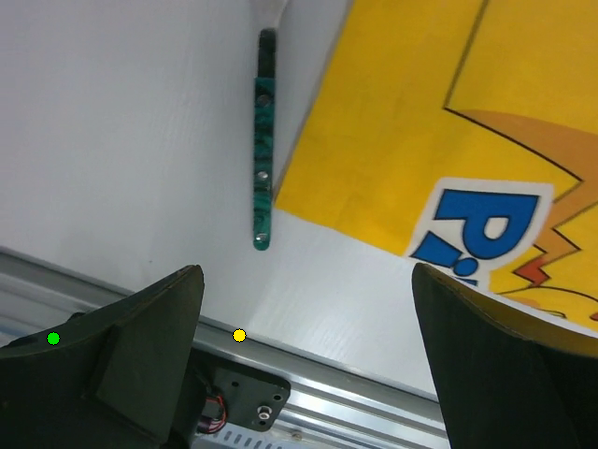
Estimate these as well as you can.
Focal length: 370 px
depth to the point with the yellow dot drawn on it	31 cm
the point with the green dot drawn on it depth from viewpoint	7 cm
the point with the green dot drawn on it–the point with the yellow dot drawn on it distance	25 cm
